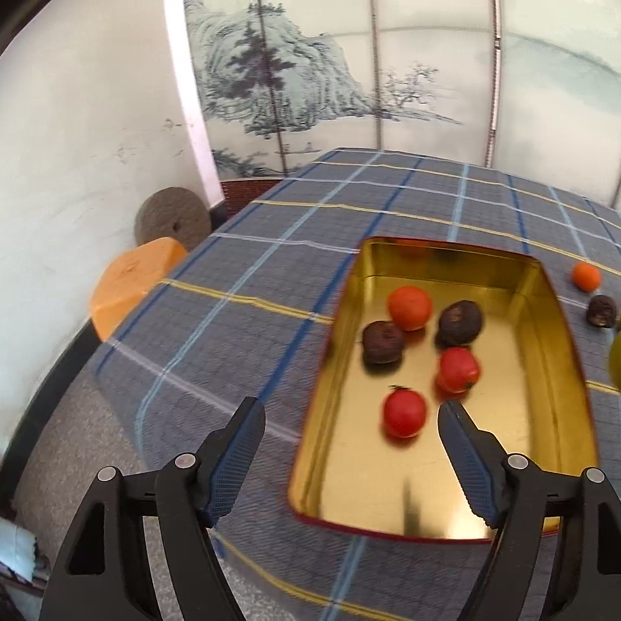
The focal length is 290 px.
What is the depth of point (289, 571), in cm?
13.6
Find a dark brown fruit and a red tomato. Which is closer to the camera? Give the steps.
Dark brown fruit: pixel (381, 337), depth ≈ 21.9 cm
Red tomato: pixel (402, 406), depth ≈ 17.6 cm
Compare the depths: 17.6 < 21.9
Closer to the camera: red tomato
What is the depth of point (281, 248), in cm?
35.4
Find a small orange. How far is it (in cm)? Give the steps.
Location: (408, 303)
Edges: (403, 286), (417, 329)
Apparent size = √((417 − 403)² + (329 − 286)²) = 45 px
Physical size ≈ 3.7 cm
Depth = focal length × physical size ÷ apparent size = 290 × 3.7 ÷ 45 = 23.8 cm
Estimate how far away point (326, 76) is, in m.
0.899
